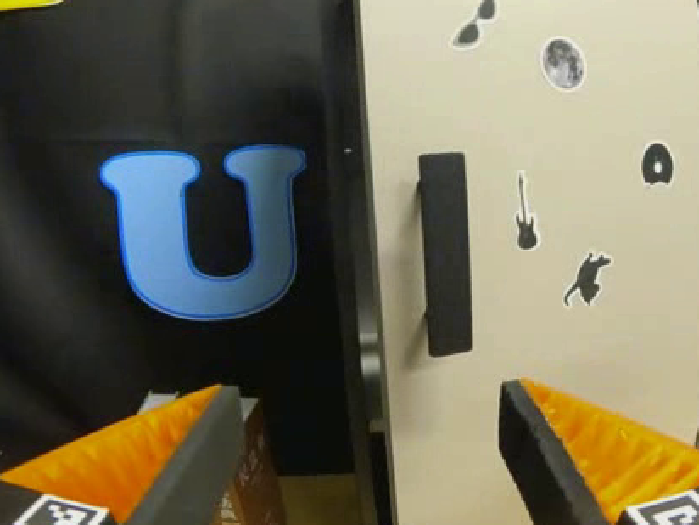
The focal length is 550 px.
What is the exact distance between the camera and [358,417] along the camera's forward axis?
49.0cm

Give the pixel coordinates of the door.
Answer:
(542, 197)

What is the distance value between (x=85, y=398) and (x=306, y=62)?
768 mm

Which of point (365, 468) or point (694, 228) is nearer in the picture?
point (694, 228)

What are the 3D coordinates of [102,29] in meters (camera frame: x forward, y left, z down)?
(0.759, 0.422, -0.414)

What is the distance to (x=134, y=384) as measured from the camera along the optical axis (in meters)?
0.880

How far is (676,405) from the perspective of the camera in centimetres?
47.1

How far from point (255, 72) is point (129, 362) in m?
0.598

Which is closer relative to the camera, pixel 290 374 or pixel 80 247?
pixel 80 247

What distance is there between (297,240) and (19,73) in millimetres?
569

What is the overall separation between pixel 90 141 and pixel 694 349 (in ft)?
2.912

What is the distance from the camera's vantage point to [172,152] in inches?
32.41

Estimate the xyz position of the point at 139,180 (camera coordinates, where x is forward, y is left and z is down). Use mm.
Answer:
(823, 339, -136)

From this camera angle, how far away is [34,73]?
0.739 metres

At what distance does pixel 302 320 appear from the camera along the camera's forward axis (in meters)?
0.909

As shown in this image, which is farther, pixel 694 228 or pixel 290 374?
pixel 290 374

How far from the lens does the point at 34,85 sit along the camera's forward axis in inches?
29.29

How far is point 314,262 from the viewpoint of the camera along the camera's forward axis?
89.4cm
